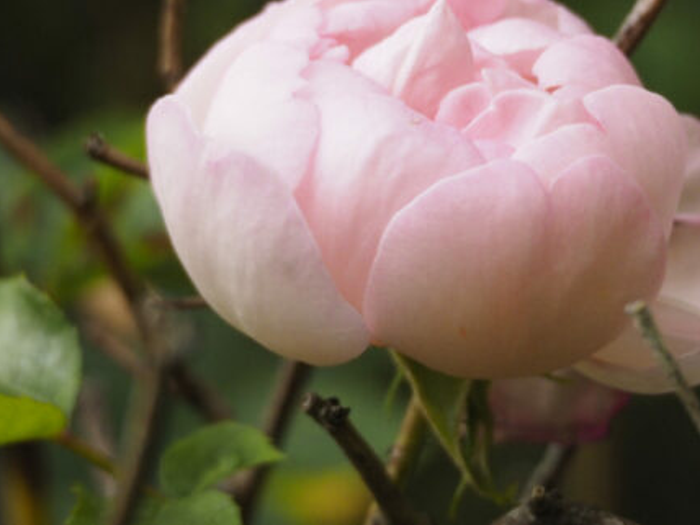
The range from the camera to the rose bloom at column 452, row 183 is 11 in.
